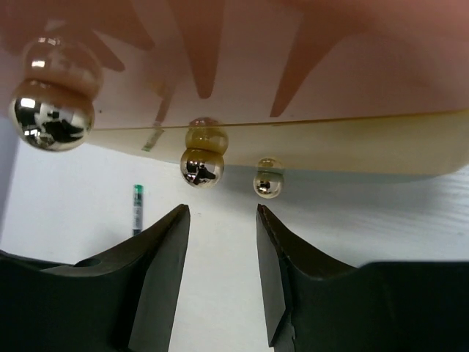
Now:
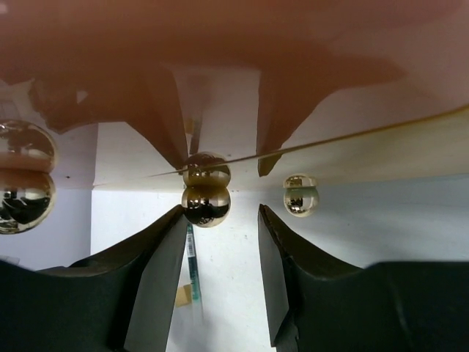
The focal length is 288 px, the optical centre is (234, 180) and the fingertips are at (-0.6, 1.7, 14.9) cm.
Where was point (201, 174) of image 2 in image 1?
[204, 137]
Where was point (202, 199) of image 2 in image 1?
[201, 164]
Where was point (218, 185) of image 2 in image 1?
[217, 153]
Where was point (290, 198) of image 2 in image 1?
[260, 180]
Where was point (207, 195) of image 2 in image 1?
[206, 161]
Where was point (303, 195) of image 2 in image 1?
[271, 179]
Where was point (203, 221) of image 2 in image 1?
[200, 183]
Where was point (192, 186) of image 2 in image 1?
[193, 149]
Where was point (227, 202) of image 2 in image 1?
[221, 171]
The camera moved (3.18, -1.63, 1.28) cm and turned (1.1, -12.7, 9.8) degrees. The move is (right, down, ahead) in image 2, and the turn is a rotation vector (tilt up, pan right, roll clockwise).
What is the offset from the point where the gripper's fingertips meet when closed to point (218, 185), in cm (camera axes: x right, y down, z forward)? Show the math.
Match in image 1: (217, 153)
Lens distortion: small
With the camera's turn undone = (217, 153) rotated by (-1.1, 12.7, -9.8) degrees = (277, 156)
Disparity in x = 277 - 218 = 59 px
Pixels from centre = 277 - 234 = 43 px
Depth = (focal length * move right - pixels from centre * move ahead) / disparity = (288 * 3.18 - 43 * 1.28) / 59 = (915.84 - 55.04) / 59 = 860.8 / 59 = 14.6 cm
Right of the camera = (x - centre x) * depth / focal length = (218 - 234) * 14.6 / 288 = -0.8 cm
Down from the camera = (y - centre y) * depth / focal length = (185 - 180) * 14.6 / 288 = 0.3 cm
Offset = (right, down, depth) - fingertips = (-0.8, 0.3, 14.6) - (-0.6, 1.7, 14.9) = (-0.2, -1.4, -0.3) cm
Would the fingertips close on that exact spot? maybe
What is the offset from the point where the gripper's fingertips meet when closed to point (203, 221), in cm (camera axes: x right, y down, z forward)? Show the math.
Match in image 1: (200, 183)
Lens distortion: small
With the camera's turn undone = (200, 183) rotated by (-1.1, 12.7, -9.8) degrees = (265, 189)
Disparity in x = 265 - 203 = 62 px
Pixels from centre = 265 - 234 = 31 px
Depth = (focal length * move right - pixels from centre * move ahead) / disparity = (288 * 3.18 - 31 * 1.28) / 62 = (915.84 - 39.68) / 62 = 876.16 / 62 = 14.1 cm
Right of the camera = (x - centre x) * depth / focal length = (203 - 234) * 14.1 / 288 = -1.5 cm
Down from the camera = (y - centre y) * depth / focal length = (221 - 180) * 14.1 / 288 = 2.0 cm
Offset = (right, down, depth) - fingertips = (-1.5, 2.0, 14.1) - (-0.6, 1.7, 14.9) = (-0.9, 0.3, -0.8) cm
Would the fingertips close on that exact spot? yes
